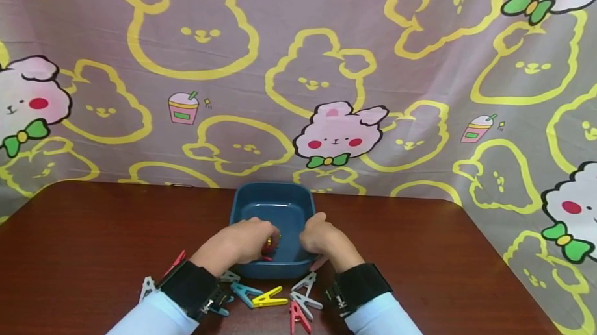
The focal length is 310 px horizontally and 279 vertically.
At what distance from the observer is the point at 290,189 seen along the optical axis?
0.678m

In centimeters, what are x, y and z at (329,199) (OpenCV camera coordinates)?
(7.9, 9.0, 78.1)

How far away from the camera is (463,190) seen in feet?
2.505

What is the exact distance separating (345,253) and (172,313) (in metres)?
0.240

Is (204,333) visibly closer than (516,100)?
Yes

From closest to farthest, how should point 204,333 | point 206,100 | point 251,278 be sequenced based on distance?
point 204,333
point 251,278
point 206,100

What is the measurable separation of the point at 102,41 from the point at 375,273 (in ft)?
1.933

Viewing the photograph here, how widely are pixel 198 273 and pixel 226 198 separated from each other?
358 millimetres

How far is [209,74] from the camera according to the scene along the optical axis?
1.805 feet

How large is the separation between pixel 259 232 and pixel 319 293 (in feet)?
0.519

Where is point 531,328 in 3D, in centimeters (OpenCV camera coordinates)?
(38.7, 29.6, 50.5)

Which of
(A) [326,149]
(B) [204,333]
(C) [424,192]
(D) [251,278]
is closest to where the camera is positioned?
(B) [204,333]

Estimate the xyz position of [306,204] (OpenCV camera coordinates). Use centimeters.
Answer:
(1.8, 9.2, 68.9)

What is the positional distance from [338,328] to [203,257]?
24.5 cm

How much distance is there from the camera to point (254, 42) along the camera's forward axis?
51.2 centimetres

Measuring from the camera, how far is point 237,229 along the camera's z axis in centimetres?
46.9

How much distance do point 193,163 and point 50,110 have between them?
289mm

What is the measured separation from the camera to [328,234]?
47.7 centimetres

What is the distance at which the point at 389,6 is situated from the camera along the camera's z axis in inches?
19.20

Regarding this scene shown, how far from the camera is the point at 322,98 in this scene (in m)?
0.592

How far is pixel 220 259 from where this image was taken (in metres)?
0.416

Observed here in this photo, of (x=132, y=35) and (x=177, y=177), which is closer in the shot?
(x=132, y=35)
